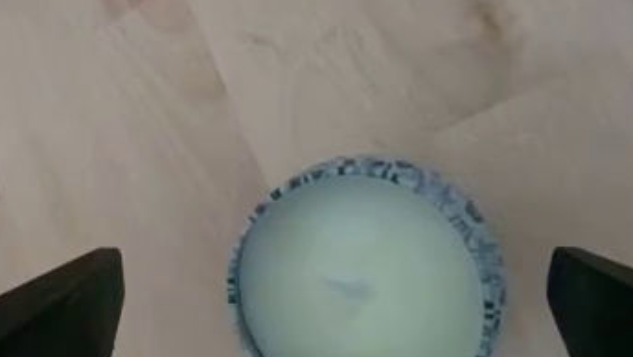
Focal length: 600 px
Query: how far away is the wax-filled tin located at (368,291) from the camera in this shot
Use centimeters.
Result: about 13.3cm
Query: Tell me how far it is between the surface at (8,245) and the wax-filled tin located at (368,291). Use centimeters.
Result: about 14.3cm
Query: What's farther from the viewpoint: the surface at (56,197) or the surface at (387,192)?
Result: the surface at (56,197)
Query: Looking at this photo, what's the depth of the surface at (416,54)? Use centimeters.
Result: about 16.0cm
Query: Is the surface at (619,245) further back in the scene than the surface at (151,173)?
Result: no
